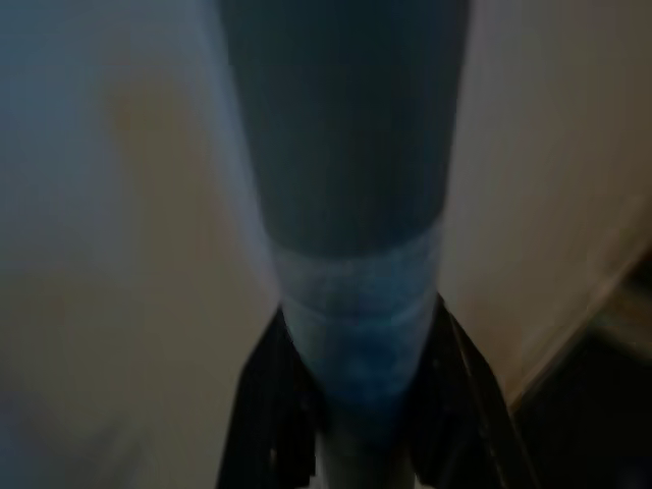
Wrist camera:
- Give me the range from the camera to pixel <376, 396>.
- About 6.7 centimetres
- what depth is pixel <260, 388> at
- About 6.5 centimetres
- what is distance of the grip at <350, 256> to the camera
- About 5.3 centimetres
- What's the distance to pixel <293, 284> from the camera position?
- About 6.1 centimetres
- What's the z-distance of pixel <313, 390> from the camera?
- About 6.8 centimetres
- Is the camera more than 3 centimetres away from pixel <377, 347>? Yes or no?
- Yes
